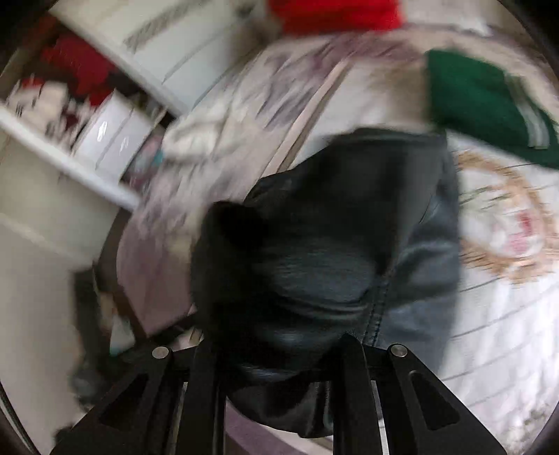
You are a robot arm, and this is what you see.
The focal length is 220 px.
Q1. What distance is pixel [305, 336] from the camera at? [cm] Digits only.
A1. 6.9

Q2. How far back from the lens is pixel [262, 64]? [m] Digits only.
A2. 0.765

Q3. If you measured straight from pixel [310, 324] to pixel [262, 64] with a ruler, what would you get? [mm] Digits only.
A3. 1091

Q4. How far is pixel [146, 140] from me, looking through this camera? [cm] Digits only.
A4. 104.7

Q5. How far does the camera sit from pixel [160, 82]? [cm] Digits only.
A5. 86.7

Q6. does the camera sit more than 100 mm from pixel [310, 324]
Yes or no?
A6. No

